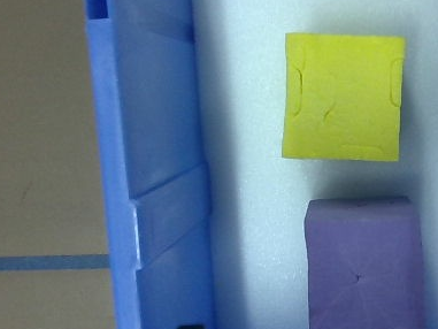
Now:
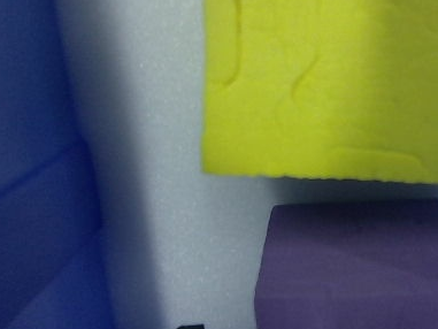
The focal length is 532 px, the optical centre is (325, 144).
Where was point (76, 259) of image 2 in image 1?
[197, 230]
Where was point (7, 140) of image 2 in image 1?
[173, 156]
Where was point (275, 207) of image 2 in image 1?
[311, 200]
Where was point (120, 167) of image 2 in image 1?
[224, 177]
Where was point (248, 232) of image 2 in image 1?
[296, 217]
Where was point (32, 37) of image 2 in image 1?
[185, 104]
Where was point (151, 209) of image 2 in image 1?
[240, 202]
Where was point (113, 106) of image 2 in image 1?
[224, 142]
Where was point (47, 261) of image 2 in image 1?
[186, 226]
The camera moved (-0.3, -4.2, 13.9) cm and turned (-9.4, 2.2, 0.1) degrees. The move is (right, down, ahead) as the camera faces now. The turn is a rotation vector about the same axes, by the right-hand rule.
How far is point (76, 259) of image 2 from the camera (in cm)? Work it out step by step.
In image 1: (197, 230)
Lens distortion: small
Corrected for the turn = (197, 230) rotated by (9.4, -2.2, -0.1) degrees = (177, 143)
Parallax in y = 143 − 259 = -116 px
Pixels from centre = 143 − 144 = -1 px
Depth = (focal length × move down − pixels from centre × move ahead) ÷ parallax = (532 × (-4.2) − (-1) × 13.9) ÷ (-116) = (-2234.4 − (-13.9)) ÷ (-116) = -2220.5 ÷ (-116) = 19.1 cm
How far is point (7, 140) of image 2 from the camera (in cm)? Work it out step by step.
In image 1: (173, 156)
Lens distortion: small
Corrected for the turn = (173, 156) rotated by (9.4, -2.2, -0.1) degrees = (149, 68)
Parallax in x = 149 − 7 = 142 px
Pixels from centre = 149 − 325 = -176 px
Depth = (focal length × move right − pixels from centre × move ahead) ÷ parallax = (532 × (-0.3) − (-176) × 13.9) ÷ 142 = (-159.6 − (-2446.4)) ÷ 142 = 2286.8 ÷ 142 = 16.1 cm
